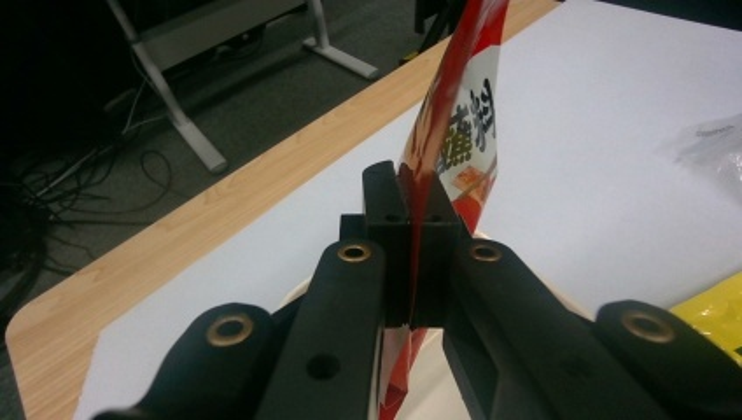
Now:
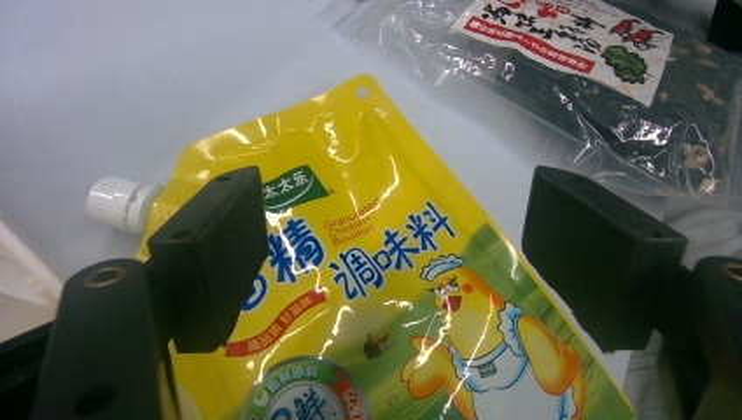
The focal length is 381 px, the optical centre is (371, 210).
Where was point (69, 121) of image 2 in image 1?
[555, 282]
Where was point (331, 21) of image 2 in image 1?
[705, 198]
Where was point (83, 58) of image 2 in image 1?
[543, 235]
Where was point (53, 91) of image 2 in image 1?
[537, 260]
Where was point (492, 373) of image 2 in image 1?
out of view
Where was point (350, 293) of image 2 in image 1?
out of view
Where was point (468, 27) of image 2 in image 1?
out of view
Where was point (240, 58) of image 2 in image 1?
[647, 233]
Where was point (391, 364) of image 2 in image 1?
out of view
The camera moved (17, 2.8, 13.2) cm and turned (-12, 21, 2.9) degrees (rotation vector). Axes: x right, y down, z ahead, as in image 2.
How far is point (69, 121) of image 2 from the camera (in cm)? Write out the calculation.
In image 1: (555, 282)
Lens distortion: small
Corrected for the turn = (555, 282) rotated by (12, -21, -2.9) degrees = (402, 193)
Disparity in x = 402 - 69 = 333 px
Pixels from centre = 402 - 371 = 31 px
Depth = (focal length · move right - pixels from centre · move ahead) / disparity = (381 · 17 - 31 · 13.2) / 333 = (6477 - 409.2) / 333 = 6067.8 / 333 = 18.2 cm
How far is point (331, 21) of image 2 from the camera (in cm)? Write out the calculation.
In image 1: (705, 198)
Lens distortion: small
Corrected for the turn = (705, 198) rotated by (12, -21, -2.9) degrees = (514, 115)
Disparity in x = 514 - 331 = 183 px
Pixels from centre = 514 - 371 = 143 px
Depth = (focal length · move right - pixels from centre · move ahead) / disparity = (381 · 17 - 143 · 13.2) / 183 = (6477 - 1887.6) / 183 = 4589.4 / 183 = 25.1 cm
